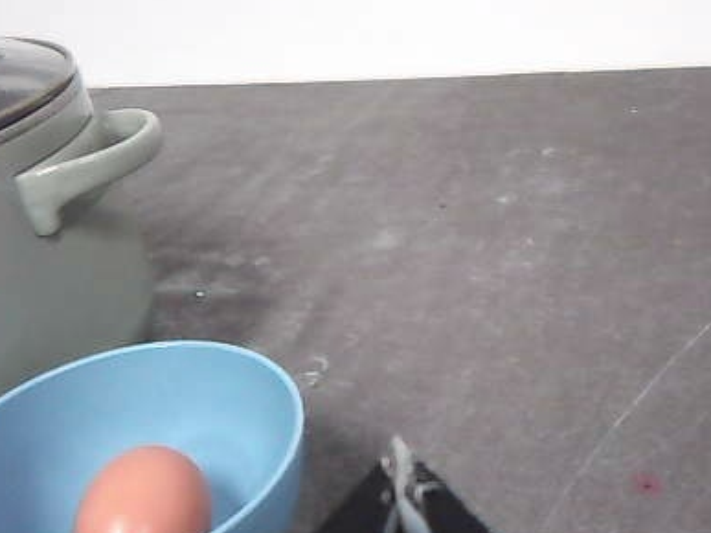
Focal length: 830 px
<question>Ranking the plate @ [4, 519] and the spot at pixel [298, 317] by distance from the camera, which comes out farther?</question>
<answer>The spot at pixel [298, 317].</answer>
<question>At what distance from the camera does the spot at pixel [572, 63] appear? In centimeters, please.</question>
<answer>74.8 centimeters.</answer>
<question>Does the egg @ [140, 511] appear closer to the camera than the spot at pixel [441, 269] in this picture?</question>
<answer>Yep.</answer>
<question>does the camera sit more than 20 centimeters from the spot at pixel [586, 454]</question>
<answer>Yep.</answer>
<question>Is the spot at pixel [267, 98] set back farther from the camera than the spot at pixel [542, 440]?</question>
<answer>Yep.</answer>
